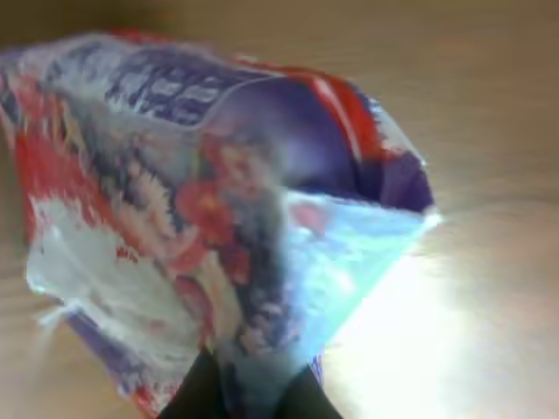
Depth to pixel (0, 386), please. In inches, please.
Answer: ~8.1 inches.
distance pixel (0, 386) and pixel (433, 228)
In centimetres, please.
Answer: ~26.8 centimetres.
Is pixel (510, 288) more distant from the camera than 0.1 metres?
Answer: Yes.
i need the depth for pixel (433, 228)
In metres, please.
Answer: ~0.227 metres.
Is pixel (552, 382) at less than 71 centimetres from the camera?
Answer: Yes.
